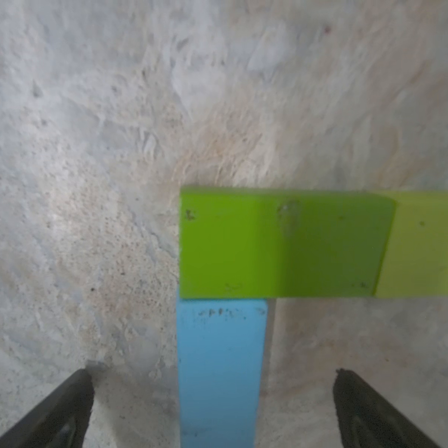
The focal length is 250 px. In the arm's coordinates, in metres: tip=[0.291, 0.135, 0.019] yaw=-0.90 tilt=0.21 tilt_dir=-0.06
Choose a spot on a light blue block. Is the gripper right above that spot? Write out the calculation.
Light blue block: at (219, 372)
Where the gripper would land: (214, 380)
Offset right in the picture: about 0.002 m
Offset up in the picture: about 0.009 m
Picture right, in the arm's axes = (cos(yaw), sin(yaw)) = (cos(-0.90), sin(-0.90)) = (0.622, -0.783)
Picture up, in the arm's axes = (-sin(yaw), cos(yaw)) = (0.783, 0.622)
Move = offset right * picture right + offset up * picture up = 0.002 * (0.622, -0.783) + 0.009 * (0.783, 0.622) = (0.008, 0.004) m
Goal = tip + move = (0.291, 0.135) + (0.008, 0.004) = (0.299, 0.139) m
Length of the move = sqrt(0.008^2 + 0.004^2) = 0.009 m
Lined up (within 0.02 m)? 0.009 < 0.02, so yes
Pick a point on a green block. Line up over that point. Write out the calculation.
Green block: at (279, 242)
Where the gripper would land: (214, 380)
Offset right in the picture: about 0.019 m
Offset up in the picture: about 0.053 m
Picture right, in the arm's axes = (cos(yaw), sin(yaw)) = (cos(-0.90), sin(-0.90)) = (0.622, -0.783)
Picture up, in the arm's axes = (-sin(yaw), cos(yaw)) = (0.783, 0.622)
Move = offset right * picture right + offset up * picture up = 0.019 * (0.622, -0.783) + 0.053 * (0.783, 0.622) = (0.053, 0.018) m
Goal = tip + move = (0.291, 0.135) + (0.053, 0.018) = (0.344, 0.153) m
Length of the move = sqrt(0.053^2 + 0.018^2) = 0.056 m
Already lined up (within 0.02 m)? 0.056 >= 0.02, so no
